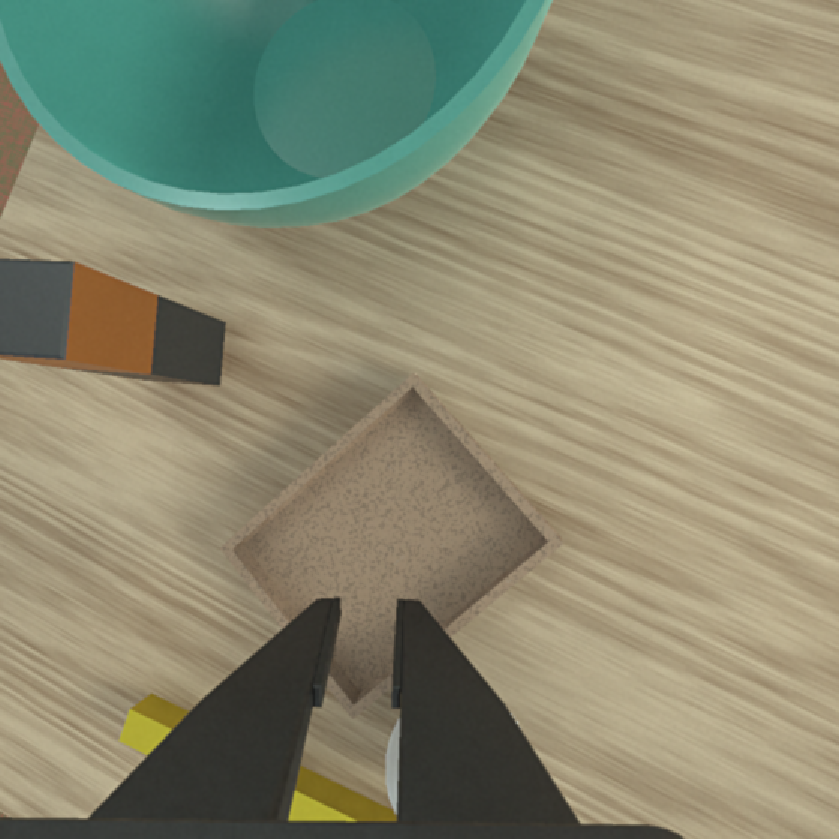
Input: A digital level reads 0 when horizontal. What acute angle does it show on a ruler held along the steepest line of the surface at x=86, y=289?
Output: Around 90°.
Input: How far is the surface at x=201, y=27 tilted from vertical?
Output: Around 38°.
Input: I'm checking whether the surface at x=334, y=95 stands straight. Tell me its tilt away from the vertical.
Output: Around 90°.
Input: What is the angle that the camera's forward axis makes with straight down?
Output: Around 9°.
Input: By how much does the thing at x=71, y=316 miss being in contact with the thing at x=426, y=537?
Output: Around 4.3 cm.
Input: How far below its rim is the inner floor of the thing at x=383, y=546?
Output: Around 0.8 cm.
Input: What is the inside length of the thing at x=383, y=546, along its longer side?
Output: Around 7.6 cm.
